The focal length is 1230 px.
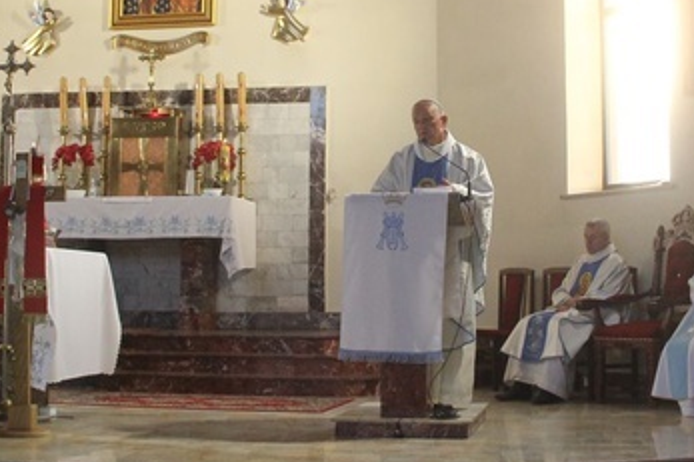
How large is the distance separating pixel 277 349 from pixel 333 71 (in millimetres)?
3010

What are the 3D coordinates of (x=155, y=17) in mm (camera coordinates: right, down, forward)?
(-1864, -2082, 11929)

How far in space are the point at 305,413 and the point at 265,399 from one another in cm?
116

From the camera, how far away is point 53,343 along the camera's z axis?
7.12 m

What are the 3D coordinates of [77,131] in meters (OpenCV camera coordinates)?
(-2.59, -0.97, 11.89)

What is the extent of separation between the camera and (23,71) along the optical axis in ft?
38.6

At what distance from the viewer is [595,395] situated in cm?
872

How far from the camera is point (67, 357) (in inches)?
286

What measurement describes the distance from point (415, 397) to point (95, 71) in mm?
6664

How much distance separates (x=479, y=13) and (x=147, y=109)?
3.25m

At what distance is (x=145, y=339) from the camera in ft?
33.1

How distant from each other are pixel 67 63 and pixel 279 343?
4.08 meters

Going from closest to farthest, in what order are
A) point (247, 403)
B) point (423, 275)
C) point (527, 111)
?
point (423, 275) < point (247, 403) < point (527, 111)

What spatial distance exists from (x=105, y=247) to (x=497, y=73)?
389cm

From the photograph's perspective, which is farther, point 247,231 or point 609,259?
point 247,231

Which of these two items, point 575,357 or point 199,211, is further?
point 199,211

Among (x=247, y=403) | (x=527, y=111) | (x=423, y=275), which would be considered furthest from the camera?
(x=527, y=111)

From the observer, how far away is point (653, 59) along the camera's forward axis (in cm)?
1003

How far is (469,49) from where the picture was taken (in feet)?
36.2

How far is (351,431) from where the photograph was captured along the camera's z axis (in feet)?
21.2

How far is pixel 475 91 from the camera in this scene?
35.9 ft

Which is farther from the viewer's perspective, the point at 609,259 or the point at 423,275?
the point at 609,259

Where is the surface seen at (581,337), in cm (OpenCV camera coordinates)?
(163, 74, 856)
